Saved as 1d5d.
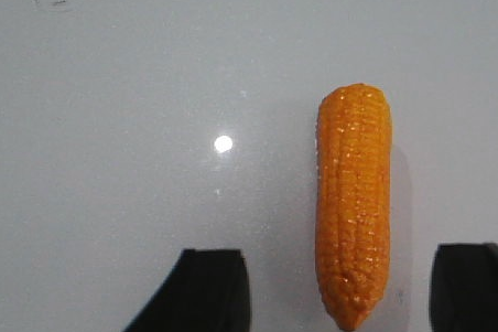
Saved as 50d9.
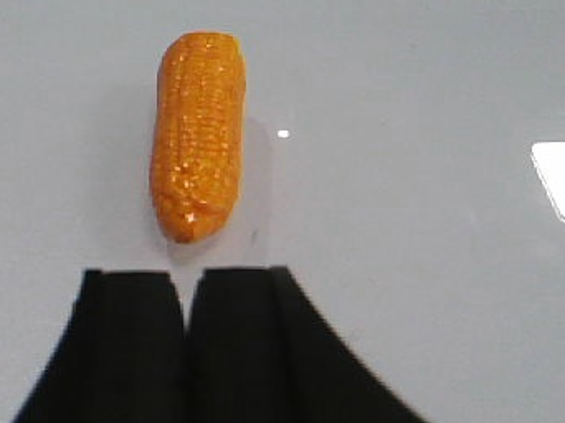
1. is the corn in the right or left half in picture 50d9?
left
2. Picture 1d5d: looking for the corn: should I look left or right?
right
